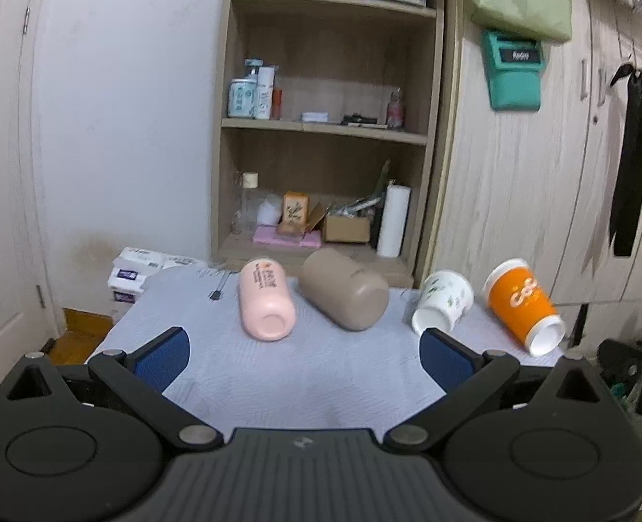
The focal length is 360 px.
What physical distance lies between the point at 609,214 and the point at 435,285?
729 millimetres

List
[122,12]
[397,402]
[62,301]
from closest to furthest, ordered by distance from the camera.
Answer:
1. [397,402]
2. [122,12]
3. [62,301]

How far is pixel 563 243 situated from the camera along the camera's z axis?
2.560 feet

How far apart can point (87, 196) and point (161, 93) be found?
1.620 ft

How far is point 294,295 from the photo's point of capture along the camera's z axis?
0.510 m

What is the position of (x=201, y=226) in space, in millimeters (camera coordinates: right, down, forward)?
(-415, -119, 1199)

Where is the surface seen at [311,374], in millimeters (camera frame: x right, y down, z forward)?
(-9, 118, 361)

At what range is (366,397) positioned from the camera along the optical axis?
33.6cm

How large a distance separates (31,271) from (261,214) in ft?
3.388

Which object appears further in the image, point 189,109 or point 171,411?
point 189,109

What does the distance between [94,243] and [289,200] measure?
2.738ft

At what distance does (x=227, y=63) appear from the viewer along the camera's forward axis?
70.1cm

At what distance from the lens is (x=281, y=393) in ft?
1.084

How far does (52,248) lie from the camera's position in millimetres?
1208

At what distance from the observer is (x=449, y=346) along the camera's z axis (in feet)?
0.390

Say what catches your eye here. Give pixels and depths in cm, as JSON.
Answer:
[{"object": "orange paper cup", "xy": [523, 306], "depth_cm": 43.3}, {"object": "pale blue-white cloth", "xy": [321, 383], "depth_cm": 35.0}, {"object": "pink cup", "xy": [265, 299], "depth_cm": 38.7}, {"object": "white floral paper cup", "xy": [441, 304], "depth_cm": 42.2}, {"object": "taupe cup", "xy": [345, 295], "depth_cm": 41.9}]

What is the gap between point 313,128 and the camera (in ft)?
2.473

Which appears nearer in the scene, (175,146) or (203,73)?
(203,73)
